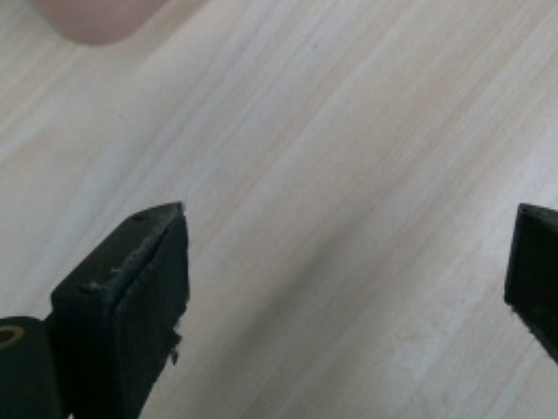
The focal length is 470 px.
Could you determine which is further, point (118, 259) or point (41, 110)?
point (41, 110)

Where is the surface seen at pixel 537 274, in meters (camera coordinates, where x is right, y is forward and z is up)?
(0.050, 0.086, -0.012)

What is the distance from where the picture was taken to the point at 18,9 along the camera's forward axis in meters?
0.168

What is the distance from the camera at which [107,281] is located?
0.069m

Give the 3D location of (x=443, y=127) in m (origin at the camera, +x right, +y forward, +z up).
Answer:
(0.057, 0.156, 0.028)

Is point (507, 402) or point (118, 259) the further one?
point (507, 402)

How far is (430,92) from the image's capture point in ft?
0.517

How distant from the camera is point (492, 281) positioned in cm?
15.0

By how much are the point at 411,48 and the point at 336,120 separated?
37 millimetres

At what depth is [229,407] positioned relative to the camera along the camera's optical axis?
0.493 feet

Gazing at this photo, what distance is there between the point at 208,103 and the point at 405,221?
0.078 m

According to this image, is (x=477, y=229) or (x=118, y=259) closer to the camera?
(x=118, y=259)

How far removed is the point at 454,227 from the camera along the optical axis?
6.00 inches

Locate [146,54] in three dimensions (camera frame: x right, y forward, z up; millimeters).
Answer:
(-46, 164, 54)

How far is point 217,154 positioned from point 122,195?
3.4 cm

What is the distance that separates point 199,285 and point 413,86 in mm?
99

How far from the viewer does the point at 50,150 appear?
162mm

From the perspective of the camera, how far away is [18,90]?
16.5 centimetres

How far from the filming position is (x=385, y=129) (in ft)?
0.515

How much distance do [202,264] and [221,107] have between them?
0.175ft

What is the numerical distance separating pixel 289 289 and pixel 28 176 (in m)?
0.096
